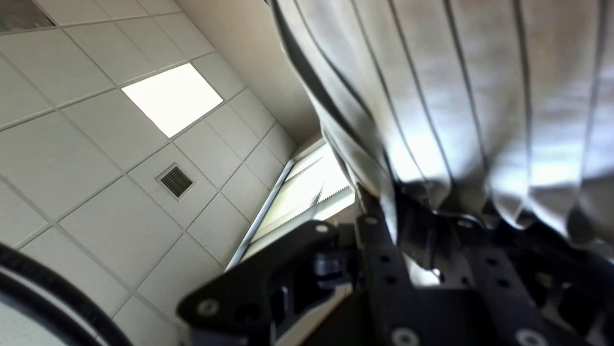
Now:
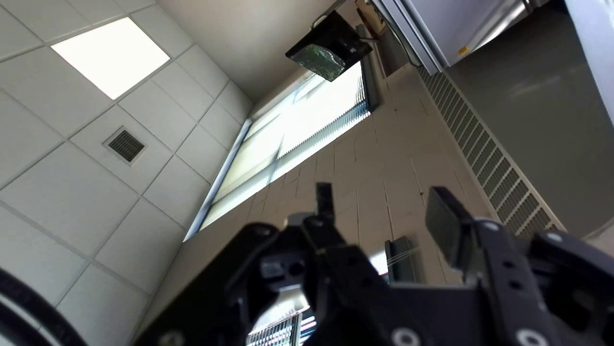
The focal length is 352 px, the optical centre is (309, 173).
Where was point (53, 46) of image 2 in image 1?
[123, 88]
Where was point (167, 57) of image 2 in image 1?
[220, 100]
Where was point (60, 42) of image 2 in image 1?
[129, 85]
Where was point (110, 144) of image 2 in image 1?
[162, 179]
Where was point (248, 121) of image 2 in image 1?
[291, 162]
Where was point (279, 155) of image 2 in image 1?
[319, 200]
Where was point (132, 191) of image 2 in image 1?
[177, 225]
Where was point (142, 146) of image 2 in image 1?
[190, 182]
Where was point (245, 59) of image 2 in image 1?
[292, 103]
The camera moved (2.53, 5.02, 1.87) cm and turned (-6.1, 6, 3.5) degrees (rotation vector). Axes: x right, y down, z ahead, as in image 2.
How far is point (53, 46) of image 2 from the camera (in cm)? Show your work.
In image 1: (123, 88)
Lens distortion: small
Without the rotation = (123, 88) rotated by (6.1, -6, -3.5) degrees = (59, 54)
Disparity in y = 54 - 46 = 8 px, too small to triangulate
Estimated depth ≈ 223.7 cm
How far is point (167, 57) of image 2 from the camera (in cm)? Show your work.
In image 1: (220, 100)
Lens distortion: small
Without the rotation = (220, 100) rotated by (6.1, -6, -3.5) degrees = (171, 64)
Disparity in y = 64 - 57 = 7 px, too small to triangulate
Estimated depth ≈ 301.8 cm
